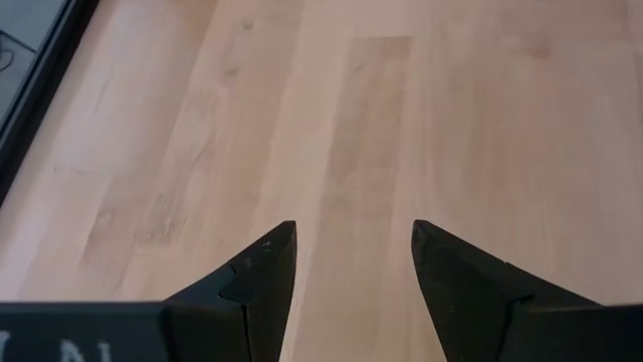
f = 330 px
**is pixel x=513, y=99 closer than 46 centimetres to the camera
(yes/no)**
Yes.

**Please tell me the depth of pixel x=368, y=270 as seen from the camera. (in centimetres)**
Approximately 19.7 centimetres.

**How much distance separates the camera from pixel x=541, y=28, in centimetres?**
Approximately 22.1 centimetres.

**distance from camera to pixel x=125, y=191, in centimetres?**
Approximately 26.2 centimetres.

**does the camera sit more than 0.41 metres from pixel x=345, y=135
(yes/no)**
No.

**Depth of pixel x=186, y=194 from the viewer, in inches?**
Approximately 9.7 inches.

